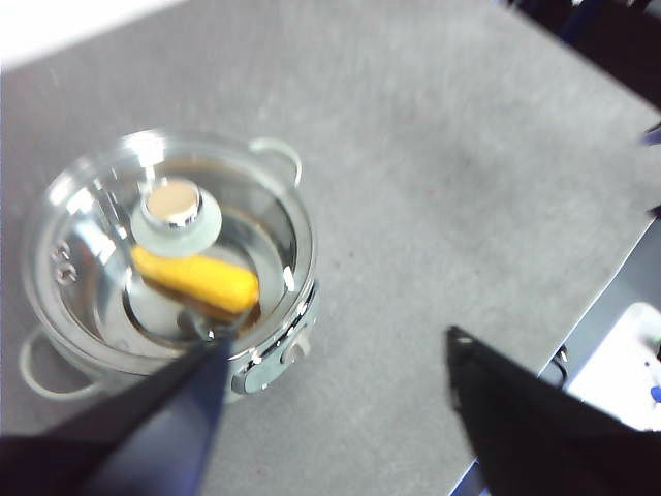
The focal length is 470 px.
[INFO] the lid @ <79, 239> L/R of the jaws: Left
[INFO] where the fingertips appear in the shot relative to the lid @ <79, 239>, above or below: Below
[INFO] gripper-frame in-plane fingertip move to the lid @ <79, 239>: Left by 231 millimeters; down by 68 millimeters
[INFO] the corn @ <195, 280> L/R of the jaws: Left
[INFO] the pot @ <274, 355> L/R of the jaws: Left
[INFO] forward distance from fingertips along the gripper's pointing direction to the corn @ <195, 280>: 310 millimeters
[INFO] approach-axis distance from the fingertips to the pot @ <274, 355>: 234 millimeters
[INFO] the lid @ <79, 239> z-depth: 421 millimeters
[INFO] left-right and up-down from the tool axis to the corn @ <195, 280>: Left by 141 millimeters; down by 121 millimeters
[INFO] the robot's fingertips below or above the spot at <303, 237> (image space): Below
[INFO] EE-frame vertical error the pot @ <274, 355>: Down by 158 millimeters
